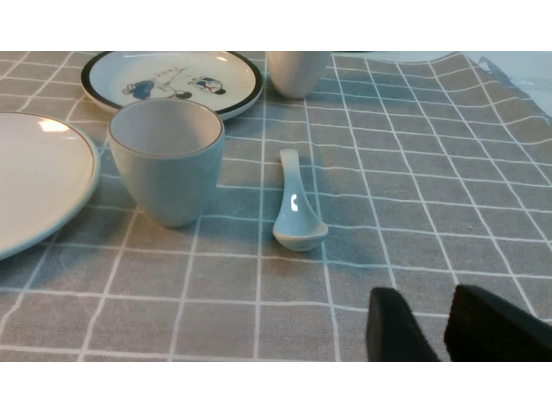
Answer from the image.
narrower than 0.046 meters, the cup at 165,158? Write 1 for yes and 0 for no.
0
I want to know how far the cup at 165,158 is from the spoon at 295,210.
0.117 meters
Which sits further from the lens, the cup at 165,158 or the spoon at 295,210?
the spoon
